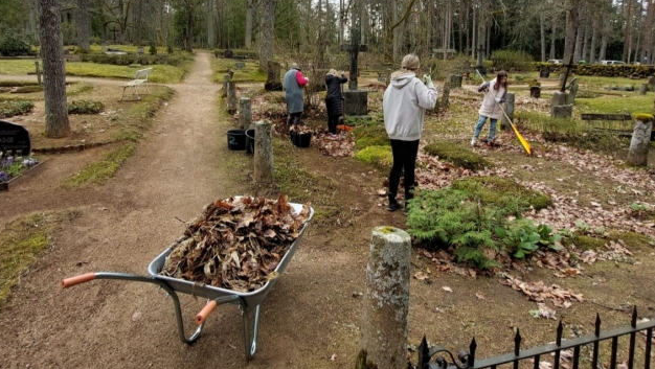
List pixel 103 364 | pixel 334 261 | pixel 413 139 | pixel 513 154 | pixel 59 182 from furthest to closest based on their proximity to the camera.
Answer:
pixel 513 154 > pixel 59 182 > pixel 413 139 > pixel 334 261 > pixel 103 364

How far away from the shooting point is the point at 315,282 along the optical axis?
4473 mm

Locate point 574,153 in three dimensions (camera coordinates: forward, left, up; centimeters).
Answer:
(1057, -578, 73)

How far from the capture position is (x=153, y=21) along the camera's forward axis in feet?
145

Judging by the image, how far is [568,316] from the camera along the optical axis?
13.6ft

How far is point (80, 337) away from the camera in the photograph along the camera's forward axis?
3585 millimetres

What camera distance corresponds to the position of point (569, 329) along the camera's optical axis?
3.96 metres

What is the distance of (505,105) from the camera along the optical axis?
12562mm

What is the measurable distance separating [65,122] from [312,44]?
6825 millimetres

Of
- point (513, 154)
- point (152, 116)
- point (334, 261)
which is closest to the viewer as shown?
point (334, 261)

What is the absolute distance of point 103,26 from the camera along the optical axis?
1742 inches

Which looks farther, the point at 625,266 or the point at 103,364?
the point at 625,266

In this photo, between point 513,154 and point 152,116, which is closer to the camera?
point 513,154

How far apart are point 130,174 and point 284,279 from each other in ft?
15.4

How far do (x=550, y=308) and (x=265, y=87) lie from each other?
15591 millimetres

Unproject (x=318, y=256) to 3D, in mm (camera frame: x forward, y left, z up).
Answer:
(5054, 100, -809)

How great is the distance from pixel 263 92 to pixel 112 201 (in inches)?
452

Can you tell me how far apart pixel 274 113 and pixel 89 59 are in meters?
21.4

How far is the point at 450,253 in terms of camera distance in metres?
5.22

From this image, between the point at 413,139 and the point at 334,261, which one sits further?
the point at 413,139

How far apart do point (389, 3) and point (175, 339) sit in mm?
33721

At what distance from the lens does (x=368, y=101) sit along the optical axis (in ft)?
56.9

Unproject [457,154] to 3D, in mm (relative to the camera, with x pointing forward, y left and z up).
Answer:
(9238, -2663, 621)
